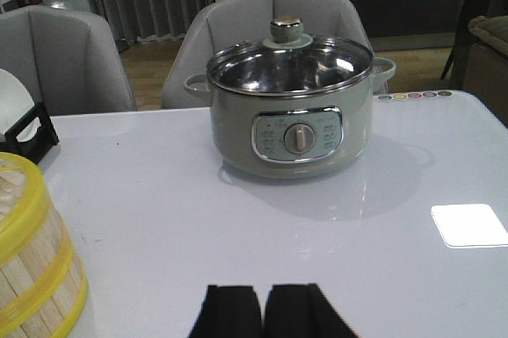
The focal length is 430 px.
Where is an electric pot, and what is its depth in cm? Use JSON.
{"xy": [289, 96], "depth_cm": 53.0}
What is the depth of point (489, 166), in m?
0.62
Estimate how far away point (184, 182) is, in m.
0.65
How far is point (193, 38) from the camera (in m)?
0.94
